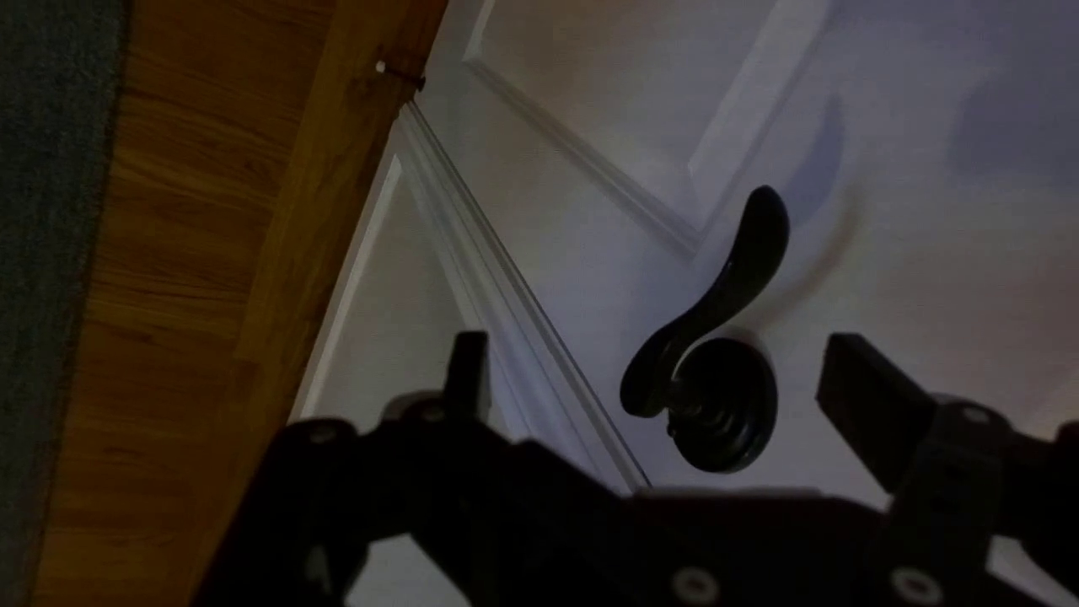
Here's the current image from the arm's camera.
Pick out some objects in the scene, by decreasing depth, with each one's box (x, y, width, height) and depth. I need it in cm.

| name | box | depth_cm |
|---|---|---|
| gray rug | [0, 0, 126, 607] | 88.5 |
| white door | [390, 0, 689, 506] | 46.1 |
| black door handle | [620, 185, 170, 287] | 29.2 |

